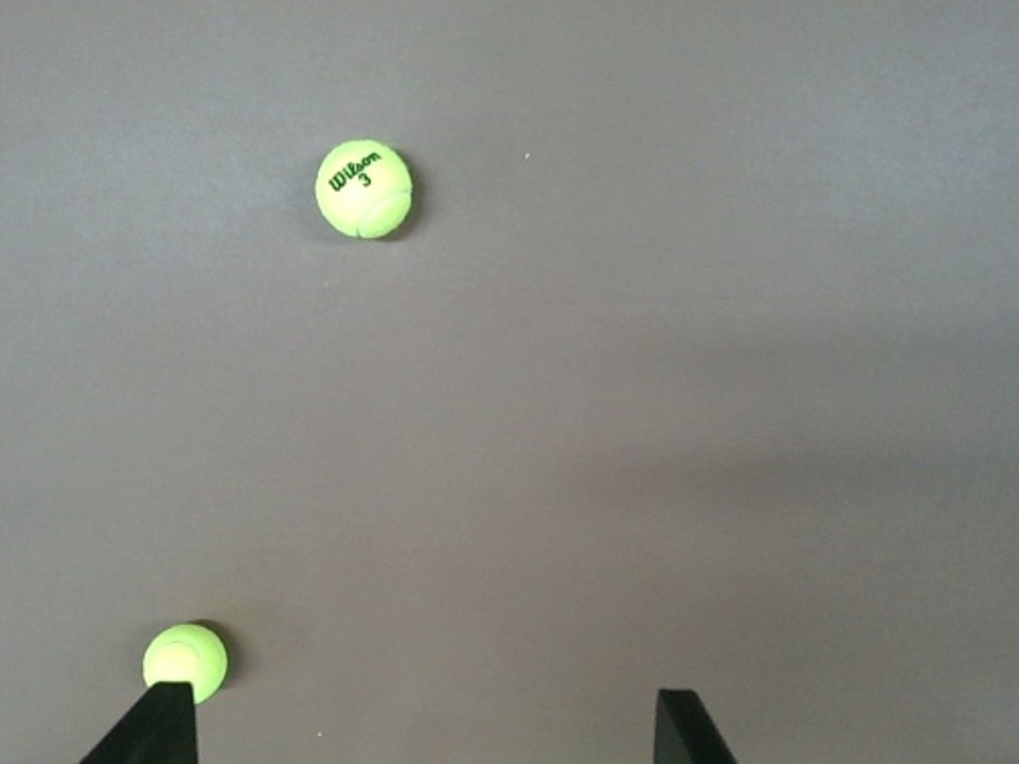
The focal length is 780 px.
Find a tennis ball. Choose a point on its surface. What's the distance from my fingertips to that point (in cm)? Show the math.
Where the fingertips would meet: pixel (426, 733), depth ≈ 16.4 cm
Tennis ball: pixel (363, 178), depth ≈ 54.2 cm
Ahead = object depth − fingertip depth = 54.2 − 16.4 = 37.8 cm
Right of the fingertips ≈ -6.8 cm
Down from the fingertips ≈ -24.3 cm
Total distance = √(ahead² + right² + down²) = √(37.8² + (-6.8)² + (-24.3)²) = 45.4 cm
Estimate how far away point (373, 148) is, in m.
0.549
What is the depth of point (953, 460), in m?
0.633
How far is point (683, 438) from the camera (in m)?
0.635
